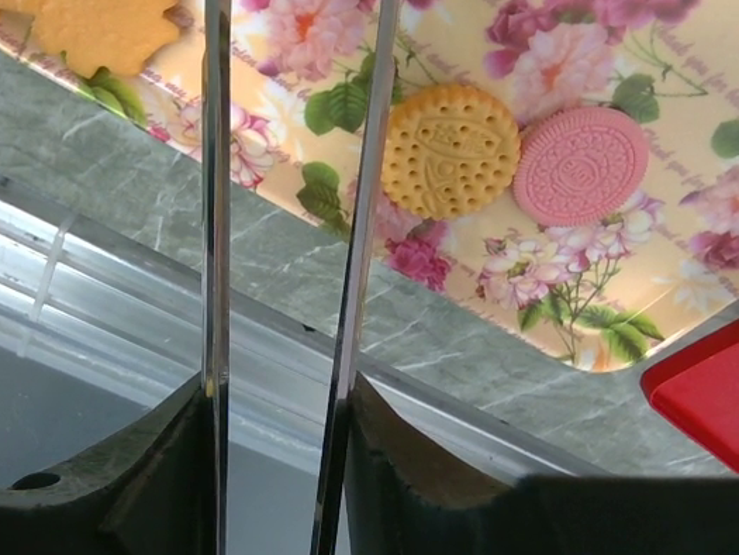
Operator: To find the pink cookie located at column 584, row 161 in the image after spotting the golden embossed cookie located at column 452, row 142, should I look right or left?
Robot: right
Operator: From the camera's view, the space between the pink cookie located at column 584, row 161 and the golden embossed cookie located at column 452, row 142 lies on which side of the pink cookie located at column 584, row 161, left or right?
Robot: left
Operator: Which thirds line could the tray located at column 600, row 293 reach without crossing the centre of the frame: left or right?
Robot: right
